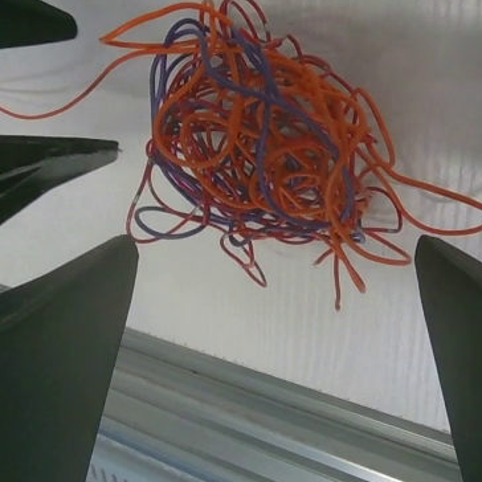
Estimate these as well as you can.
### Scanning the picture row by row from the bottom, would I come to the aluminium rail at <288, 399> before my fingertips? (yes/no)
Yes

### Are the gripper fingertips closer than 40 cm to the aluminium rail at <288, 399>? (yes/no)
Yes

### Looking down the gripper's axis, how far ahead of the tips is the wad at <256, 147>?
Around 0.038 m

